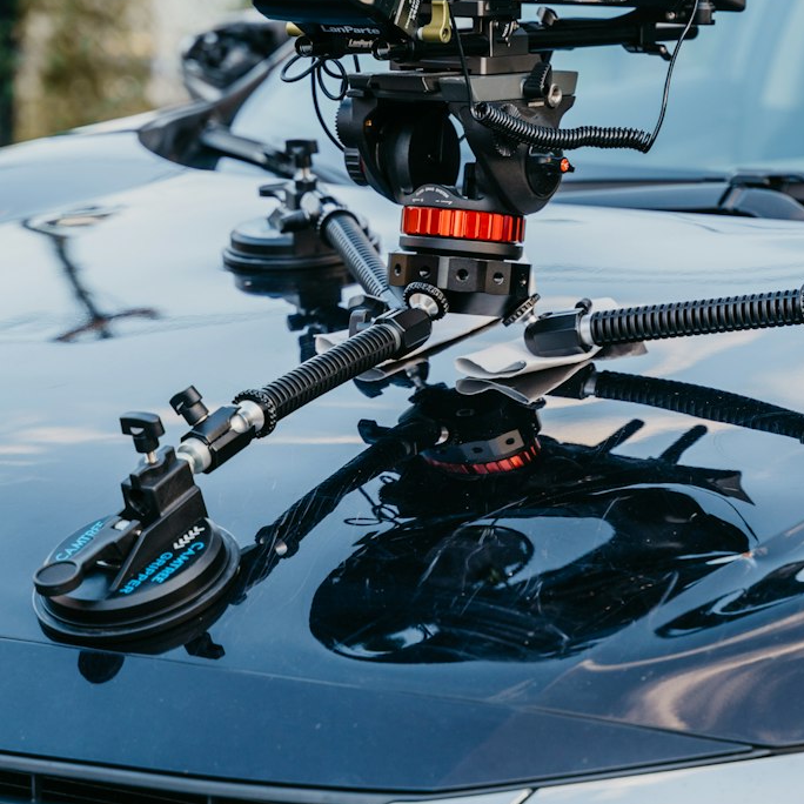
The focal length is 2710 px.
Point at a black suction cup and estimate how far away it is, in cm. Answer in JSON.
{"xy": [139, 561], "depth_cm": 165.8}
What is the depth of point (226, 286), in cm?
213.4
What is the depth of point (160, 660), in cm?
161.5
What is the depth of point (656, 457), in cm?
178.2
